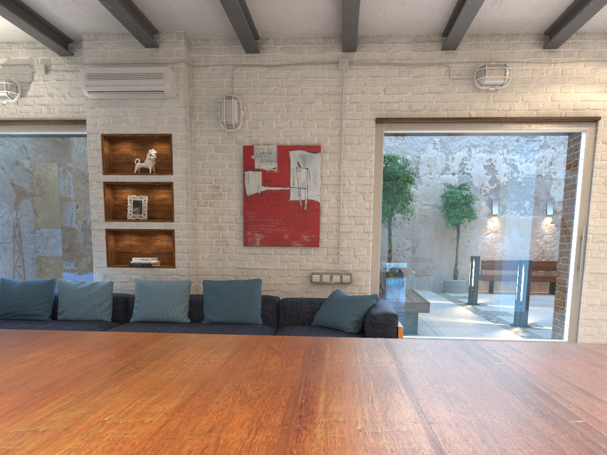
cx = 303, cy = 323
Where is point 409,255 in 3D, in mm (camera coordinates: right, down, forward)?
(1045, -673, 5105)

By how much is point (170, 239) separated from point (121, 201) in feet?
1.99

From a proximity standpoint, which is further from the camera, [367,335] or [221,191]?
[221,191]

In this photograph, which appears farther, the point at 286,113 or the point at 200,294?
the point at 200,294

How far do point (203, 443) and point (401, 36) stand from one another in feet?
16.7

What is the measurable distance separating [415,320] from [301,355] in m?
4.34

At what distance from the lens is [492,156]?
16.1ft

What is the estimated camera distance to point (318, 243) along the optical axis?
5.02m

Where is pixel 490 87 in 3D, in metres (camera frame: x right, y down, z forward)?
(1.69, -2.14, 4.67)

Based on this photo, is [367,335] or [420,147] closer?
[367,335]

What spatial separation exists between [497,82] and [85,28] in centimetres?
372

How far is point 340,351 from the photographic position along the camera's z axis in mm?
1057

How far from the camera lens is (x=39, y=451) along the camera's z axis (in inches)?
21.0

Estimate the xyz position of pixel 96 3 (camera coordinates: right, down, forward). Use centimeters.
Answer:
(-167, -259, 418)

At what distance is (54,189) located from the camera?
17.3 feet

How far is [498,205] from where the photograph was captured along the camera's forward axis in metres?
4.97

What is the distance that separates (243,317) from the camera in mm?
4563

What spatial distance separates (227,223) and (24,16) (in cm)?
234

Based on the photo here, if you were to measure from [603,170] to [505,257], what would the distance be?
1143 mm

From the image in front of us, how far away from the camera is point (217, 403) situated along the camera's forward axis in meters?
0.70

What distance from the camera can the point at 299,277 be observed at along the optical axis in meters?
5.12
